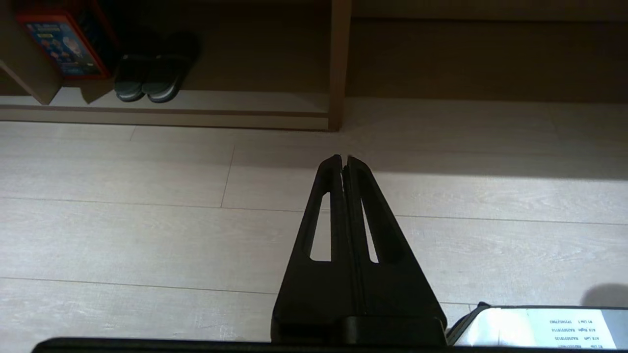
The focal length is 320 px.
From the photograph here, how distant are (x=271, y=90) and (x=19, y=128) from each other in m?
0.763

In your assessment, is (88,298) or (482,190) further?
(482,190)

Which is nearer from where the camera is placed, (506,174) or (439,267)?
(439,267)

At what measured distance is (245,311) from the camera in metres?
0.672

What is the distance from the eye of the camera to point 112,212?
79.8cm

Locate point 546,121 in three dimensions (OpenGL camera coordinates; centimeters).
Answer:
(65.7, 16.6, -90.0)

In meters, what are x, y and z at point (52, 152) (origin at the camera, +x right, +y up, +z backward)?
(-0.741, 0.078, -0.895)

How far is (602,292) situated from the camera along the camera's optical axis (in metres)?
0.671

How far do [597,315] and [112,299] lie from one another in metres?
0.867

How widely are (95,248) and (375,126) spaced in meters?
0.776

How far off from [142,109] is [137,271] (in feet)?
1.428

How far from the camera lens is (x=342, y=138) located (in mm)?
891

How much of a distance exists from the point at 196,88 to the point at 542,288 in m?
0.986

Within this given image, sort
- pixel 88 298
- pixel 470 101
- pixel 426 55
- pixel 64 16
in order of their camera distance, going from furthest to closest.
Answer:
pixel 426 55 → pixel 470 101 → pixel 64 16 → pixel 88 298

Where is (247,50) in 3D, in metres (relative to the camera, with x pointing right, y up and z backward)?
(-0.207, 0.397, -0.976)

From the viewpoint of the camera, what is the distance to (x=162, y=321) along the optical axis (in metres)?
0.665

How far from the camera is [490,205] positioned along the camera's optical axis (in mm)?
778

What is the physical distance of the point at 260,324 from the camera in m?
0.659

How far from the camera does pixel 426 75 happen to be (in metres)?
1.001

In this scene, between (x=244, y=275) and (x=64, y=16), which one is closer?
(x=244, y=275)

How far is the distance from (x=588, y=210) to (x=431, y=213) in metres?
0.375

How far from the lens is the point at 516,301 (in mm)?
655

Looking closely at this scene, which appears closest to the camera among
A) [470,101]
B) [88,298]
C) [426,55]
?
[88,298]
